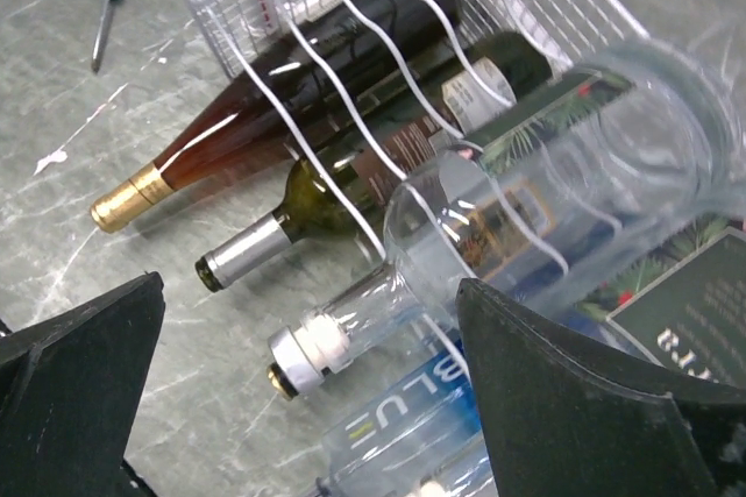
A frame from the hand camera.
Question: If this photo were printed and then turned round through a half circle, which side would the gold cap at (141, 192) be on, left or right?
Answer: right

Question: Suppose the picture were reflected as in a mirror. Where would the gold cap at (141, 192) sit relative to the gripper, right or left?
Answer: right

